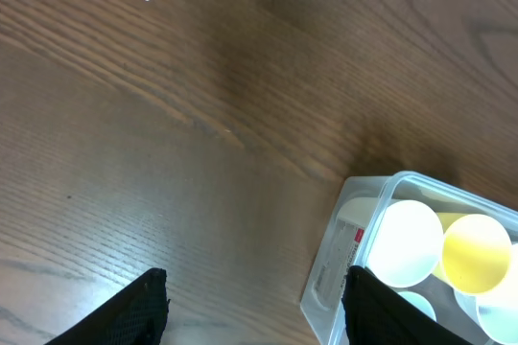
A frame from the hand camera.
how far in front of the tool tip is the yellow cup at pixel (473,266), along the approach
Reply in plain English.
About 6.2 in, forward only.
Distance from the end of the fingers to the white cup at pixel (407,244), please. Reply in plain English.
approx 9.1 in
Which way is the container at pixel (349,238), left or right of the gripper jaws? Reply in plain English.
It's right for the container at pixel (349,238).
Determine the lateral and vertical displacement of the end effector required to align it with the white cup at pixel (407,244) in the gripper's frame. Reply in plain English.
It's 5.6 in right and 4.2 in down.
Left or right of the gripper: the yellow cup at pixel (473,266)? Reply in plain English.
The answer is right.
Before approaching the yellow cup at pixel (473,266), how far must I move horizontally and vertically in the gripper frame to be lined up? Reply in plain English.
Go 8.6 in right and 5.5 in down.
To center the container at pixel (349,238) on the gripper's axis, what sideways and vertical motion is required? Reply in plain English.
Shift 3.7 in right and 4.3 in down.
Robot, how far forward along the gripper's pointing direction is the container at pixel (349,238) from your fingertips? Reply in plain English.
The container at pixel (349,238) is 6.4 in ahead.
